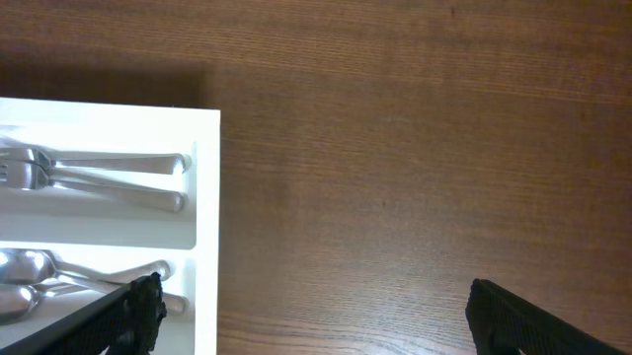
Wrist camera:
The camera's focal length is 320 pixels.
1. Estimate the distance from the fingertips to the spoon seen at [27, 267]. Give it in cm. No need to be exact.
34
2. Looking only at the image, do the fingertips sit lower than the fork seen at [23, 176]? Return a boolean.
true
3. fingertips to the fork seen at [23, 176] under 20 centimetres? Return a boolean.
false
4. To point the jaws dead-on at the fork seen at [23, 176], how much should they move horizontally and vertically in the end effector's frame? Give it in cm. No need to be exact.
27 left, 5 down
